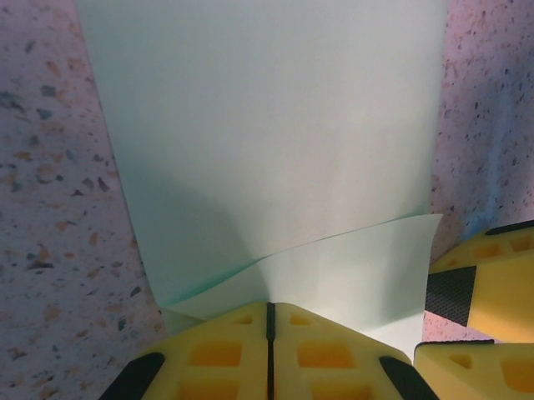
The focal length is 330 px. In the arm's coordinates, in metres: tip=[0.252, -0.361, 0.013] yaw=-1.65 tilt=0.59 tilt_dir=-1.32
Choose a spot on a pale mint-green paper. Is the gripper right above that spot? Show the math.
Pale mint-green paper: pixel (271, 124)
Where the gripper would land: (266, 314)
Offset right in the image ≈ 0.002 m
Offset up in the image ≈ 0.054 m
Image right, in the arm's axes = (cos(yaw), sin(yaw)) = (cos(-1.65), sin(-1.65)) = (-0.079, -0.997)
Image up, in the arm's axes = (-sin(yaw), cos(yaw)) = (0.997, -0.079)
Move = offset right × image right + offset up × image up = 0.002 × (-0.079, -0.997) + 0.054 × (0.997, -0.079) = (0.054, -0.006) m
Goal = tip + move = (0.252, -0.361) + (0.054, -0.006) = (0.306, -0.367) m
Distance to move = √(0.054² + (-0.006)²) = 0.054 m
Lined up (within 0.02 m)? 0.054 ≥ 0.02, so no
